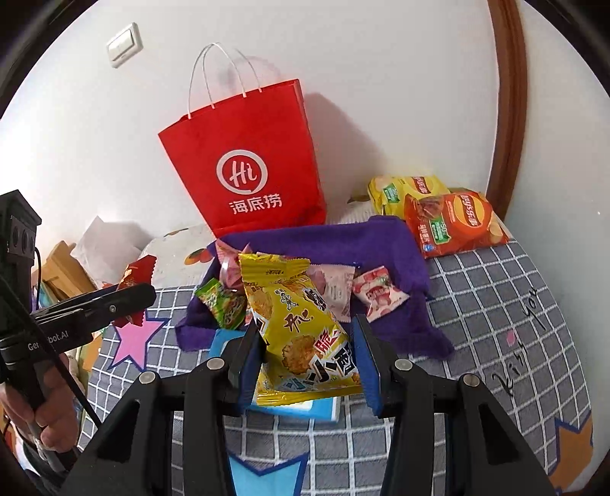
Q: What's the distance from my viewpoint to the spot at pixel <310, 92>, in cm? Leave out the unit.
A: 35.5
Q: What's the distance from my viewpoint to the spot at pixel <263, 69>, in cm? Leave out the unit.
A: 31.5
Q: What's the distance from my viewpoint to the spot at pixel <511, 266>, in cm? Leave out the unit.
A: 29.6
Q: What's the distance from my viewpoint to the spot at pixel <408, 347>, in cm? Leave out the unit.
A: 24.6
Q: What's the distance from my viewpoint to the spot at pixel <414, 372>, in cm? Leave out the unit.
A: 7.0
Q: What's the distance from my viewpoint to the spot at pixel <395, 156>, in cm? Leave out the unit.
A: 44.9
